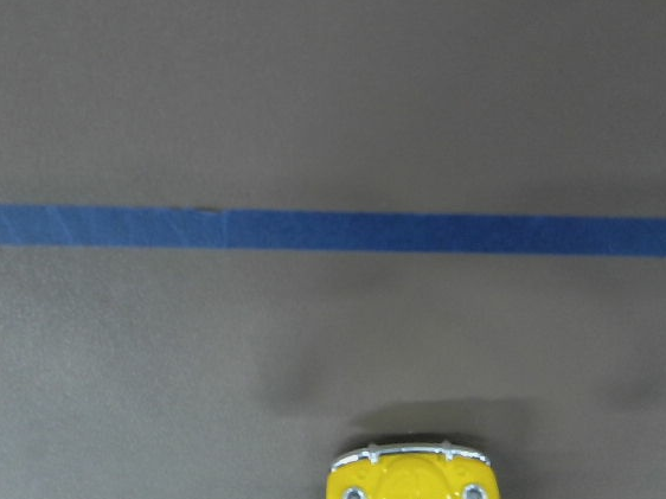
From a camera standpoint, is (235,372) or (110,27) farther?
(235,372)

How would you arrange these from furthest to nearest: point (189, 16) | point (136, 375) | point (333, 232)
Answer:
point (136, 375) → point (333, 232) → point (189, 16)

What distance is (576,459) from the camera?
165 mm

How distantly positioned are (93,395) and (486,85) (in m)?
0.13

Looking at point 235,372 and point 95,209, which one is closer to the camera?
point 95,209

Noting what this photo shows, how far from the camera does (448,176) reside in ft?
0.39

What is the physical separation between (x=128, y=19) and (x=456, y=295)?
0.304ft

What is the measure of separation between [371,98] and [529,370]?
0.279ft

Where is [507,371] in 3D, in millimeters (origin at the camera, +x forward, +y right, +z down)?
(147, 47, 33)

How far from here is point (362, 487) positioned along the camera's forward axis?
0.15 m

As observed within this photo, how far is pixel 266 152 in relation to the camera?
0.380 feet

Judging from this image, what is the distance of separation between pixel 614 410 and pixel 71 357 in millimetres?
149

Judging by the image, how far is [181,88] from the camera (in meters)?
0.11

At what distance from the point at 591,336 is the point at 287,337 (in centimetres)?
7.8

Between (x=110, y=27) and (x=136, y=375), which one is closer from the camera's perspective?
(x=110, y=27)

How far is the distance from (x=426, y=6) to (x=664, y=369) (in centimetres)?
11.5

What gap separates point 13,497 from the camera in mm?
170

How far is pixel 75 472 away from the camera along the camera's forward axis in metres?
0.17

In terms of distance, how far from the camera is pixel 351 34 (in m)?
0.10

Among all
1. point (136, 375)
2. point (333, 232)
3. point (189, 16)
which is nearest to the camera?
point (189, 16)

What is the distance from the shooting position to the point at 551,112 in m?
0.11

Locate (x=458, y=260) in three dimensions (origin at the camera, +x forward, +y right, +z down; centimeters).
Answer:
(12.9, 2.9, 0.3)

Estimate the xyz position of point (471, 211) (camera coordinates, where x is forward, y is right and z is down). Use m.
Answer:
(0.123, 0.031, -0.008)
